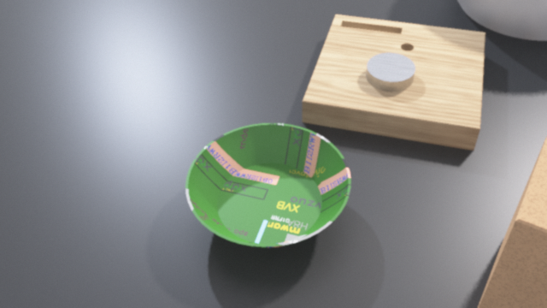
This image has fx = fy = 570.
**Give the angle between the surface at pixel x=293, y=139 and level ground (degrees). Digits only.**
55

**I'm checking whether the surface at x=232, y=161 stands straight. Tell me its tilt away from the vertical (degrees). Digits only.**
38

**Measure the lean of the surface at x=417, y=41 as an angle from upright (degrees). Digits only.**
89

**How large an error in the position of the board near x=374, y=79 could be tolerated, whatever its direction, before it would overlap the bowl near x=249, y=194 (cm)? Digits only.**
2.8

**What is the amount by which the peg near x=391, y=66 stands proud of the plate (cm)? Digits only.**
0.8

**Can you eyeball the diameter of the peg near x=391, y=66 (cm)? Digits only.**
2.9

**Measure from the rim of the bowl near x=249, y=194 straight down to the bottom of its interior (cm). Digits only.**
1.7

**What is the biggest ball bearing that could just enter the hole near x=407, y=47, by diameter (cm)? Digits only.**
0.9

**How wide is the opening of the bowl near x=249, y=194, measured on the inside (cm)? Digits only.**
8.0

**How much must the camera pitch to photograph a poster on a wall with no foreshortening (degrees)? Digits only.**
45

